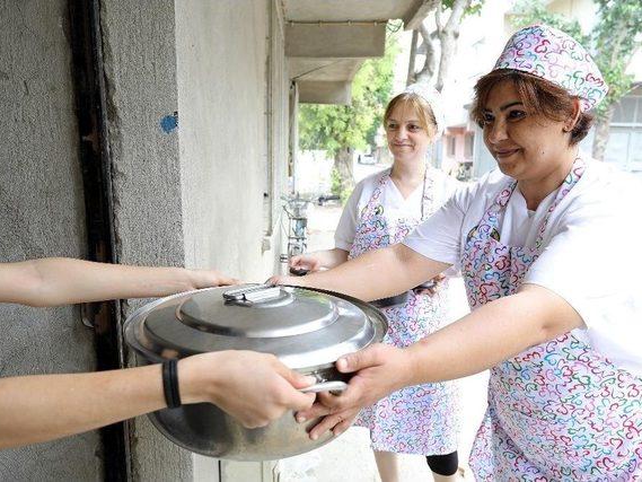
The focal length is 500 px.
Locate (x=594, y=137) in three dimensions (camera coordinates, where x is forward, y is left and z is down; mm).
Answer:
(17835, -9952, -3783)

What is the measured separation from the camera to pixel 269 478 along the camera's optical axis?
295cm

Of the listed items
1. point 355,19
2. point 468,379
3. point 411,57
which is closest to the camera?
point 468,379

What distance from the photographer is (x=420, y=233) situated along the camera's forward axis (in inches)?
82.5

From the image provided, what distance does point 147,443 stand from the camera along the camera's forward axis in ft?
5.34

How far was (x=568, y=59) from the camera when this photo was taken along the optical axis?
1429 mm

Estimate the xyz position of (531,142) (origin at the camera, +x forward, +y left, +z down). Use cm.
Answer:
(153, -66, -30)

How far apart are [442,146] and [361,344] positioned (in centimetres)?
3402

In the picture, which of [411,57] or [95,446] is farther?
[411,57]

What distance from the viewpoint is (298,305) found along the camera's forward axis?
118 centimetres

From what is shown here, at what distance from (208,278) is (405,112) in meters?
1.93

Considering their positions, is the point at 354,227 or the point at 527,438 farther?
the point at 354,227

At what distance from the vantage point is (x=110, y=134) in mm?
1448

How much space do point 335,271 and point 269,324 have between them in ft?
3.38

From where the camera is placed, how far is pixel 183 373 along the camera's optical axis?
35.7 inches

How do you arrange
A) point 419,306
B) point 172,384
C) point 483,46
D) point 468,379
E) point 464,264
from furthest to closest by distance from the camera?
1. point 483,46
2. point 468,379
3. point 419,306
4. point 464,264
5. point 172,384

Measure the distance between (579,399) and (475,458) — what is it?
2.08 ft

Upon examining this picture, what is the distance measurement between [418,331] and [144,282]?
1789 mm

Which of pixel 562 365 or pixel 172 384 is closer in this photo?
pixel 172 384

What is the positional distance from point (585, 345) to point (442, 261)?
2.20 feet

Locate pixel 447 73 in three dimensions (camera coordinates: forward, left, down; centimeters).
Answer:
(750, -192, -253)

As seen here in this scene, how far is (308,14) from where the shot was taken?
20.1ft

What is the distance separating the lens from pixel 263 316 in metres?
1.09
